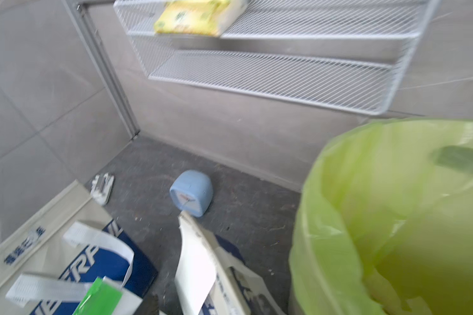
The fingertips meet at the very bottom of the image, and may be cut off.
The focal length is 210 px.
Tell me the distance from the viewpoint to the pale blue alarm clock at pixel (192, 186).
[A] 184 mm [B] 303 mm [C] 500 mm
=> [C]
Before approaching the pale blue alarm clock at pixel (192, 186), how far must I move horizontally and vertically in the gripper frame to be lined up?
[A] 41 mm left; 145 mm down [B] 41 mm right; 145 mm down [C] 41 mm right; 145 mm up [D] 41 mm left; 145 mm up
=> [A]
